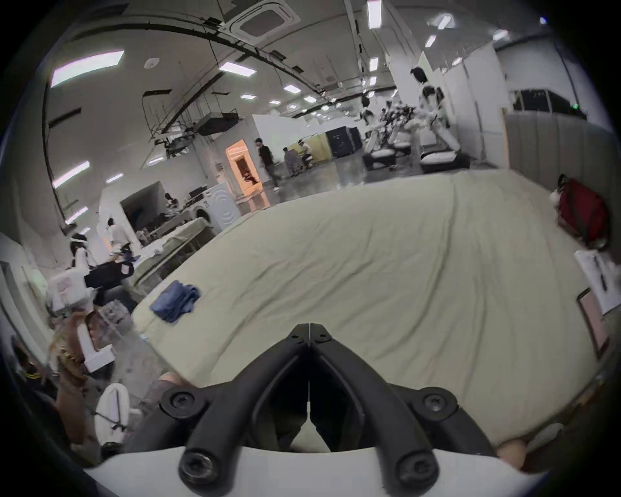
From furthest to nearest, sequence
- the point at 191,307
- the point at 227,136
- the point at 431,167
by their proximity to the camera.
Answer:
the point at 227,136
the point at 431,167
the point at 191,307

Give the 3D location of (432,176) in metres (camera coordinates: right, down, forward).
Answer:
(0.671, -0.399, 0.813)

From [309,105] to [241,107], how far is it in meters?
2.899

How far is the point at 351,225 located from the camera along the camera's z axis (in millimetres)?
619

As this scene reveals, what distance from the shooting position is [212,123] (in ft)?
16.566

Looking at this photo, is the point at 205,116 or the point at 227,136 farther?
the point at 227,136

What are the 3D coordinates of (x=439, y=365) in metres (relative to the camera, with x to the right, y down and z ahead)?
(0.176, 0.161, 0.177)

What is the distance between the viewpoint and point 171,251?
153.1cm

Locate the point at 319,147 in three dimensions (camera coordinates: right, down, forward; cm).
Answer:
(35.5, -424.7, 696.3)

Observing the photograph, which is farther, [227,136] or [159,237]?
[227,136]

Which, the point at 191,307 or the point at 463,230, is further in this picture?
the point at 191,307

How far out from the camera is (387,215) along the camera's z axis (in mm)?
598

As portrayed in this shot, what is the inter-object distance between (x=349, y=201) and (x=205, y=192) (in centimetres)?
250.1

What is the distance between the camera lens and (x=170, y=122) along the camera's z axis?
3.763 m

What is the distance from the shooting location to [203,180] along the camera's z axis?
669.5 cm

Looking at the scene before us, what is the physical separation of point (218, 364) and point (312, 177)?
17.180ft

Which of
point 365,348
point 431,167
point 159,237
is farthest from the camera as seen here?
point 159,237

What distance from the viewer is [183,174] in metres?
5.927

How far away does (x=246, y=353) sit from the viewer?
30.3cm

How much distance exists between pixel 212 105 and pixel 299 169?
15.342 ft

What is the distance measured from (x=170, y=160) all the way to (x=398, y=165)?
313.10 inches

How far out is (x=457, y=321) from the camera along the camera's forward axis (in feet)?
0.711

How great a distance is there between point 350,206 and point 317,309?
0.554 metres
